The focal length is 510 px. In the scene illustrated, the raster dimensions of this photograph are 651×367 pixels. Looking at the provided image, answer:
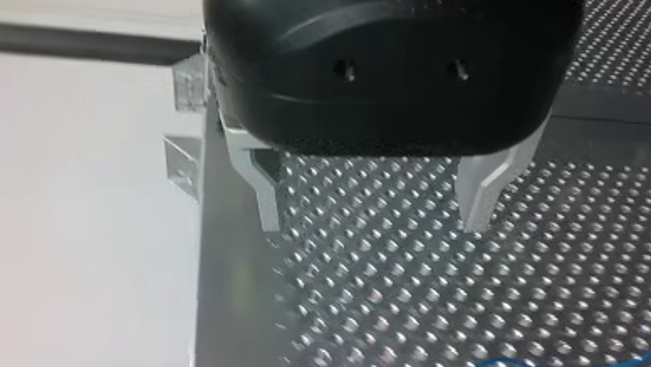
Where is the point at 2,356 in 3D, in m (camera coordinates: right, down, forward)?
(-0.202, 0.108, 0.321)

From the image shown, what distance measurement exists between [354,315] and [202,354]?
3.75 inches

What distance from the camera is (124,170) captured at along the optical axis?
0.436 m

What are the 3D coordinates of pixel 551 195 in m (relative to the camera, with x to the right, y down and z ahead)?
(0.192, 0.010, 0.431)

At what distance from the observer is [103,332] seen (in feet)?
1.119

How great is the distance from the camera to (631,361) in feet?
1.089

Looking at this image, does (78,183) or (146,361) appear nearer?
(146,361)

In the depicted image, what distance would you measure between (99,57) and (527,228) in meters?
0.434

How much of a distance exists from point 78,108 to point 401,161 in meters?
0.297

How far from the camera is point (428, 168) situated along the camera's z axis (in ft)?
1.401

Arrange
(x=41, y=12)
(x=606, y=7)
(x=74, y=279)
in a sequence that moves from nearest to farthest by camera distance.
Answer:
(x=74, y=279) < (x=41, y=12) < (x=606, y=7)

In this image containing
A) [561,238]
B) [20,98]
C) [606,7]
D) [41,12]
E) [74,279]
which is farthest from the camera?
[606,7]

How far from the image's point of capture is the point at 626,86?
0.578 metres

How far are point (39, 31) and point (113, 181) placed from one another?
0.198 meters

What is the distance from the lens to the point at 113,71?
0.514 m

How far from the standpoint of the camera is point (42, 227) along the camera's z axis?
15.21 inches

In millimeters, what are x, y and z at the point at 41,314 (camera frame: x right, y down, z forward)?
(-189, 87, 342)

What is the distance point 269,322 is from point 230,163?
13.7cm

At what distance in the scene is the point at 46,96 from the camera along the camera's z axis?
1.559ft

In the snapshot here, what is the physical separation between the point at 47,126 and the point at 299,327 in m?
0.300

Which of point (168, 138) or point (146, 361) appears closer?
point (146, 361)

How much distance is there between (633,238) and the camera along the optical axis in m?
0.416
